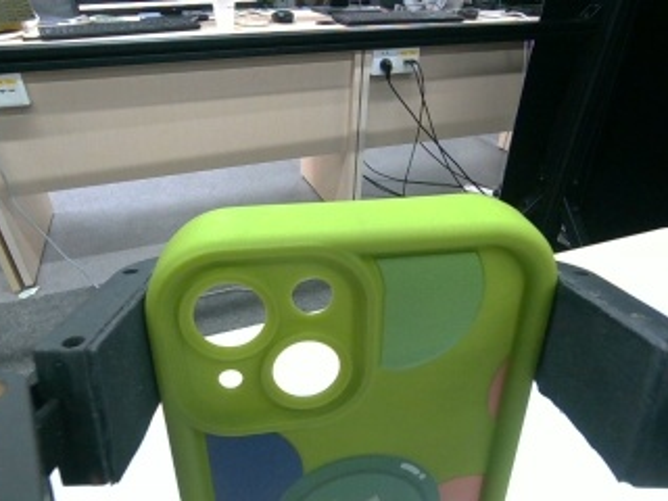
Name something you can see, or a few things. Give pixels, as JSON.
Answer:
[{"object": "lime-green phone case", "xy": [349, 345]}]

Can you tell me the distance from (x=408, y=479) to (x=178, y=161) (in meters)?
1.550

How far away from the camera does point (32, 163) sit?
1341 millimetres

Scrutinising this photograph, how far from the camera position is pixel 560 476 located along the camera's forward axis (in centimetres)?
29.3

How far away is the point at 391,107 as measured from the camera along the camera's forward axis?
1.636m

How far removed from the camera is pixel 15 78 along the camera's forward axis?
117.8 cm

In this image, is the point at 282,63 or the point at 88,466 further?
the point at 282,63

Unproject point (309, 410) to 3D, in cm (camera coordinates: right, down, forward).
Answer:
(-0.4, 2.9, 8.1)

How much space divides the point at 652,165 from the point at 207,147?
1.297 m

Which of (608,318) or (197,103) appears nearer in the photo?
(608,318)

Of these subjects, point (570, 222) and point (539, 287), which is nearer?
point (539, 287)

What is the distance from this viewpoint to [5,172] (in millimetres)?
1327

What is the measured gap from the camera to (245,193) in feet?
7.107

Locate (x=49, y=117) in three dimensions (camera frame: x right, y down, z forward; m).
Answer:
(-0.841, -0.392, 1.287)

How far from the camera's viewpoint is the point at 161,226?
1.905 metres

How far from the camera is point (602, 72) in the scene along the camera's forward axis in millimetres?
1206

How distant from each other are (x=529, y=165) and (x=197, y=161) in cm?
106.7

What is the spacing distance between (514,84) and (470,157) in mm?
673
